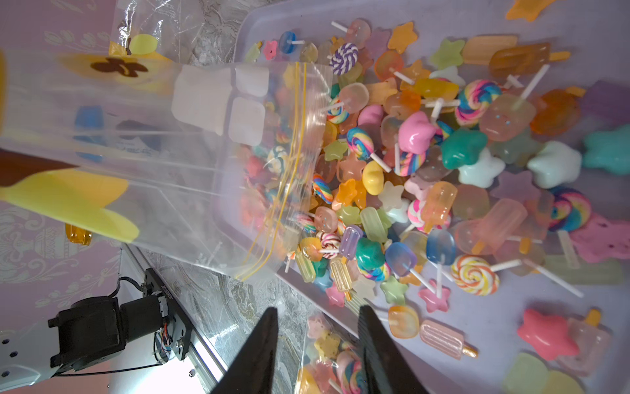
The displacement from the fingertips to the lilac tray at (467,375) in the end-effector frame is 10.5 cm to the right, 8.6 cm down and 2.3 cm forward.
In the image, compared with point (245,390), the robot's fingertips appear higher.
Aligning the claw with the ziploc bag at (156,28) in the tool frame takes 23.6 cm to the left and 14.5 cm up.
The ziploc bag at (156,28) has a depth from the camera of 32.3 cm.
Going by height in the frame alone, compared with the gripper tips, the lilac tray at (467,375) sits lower.
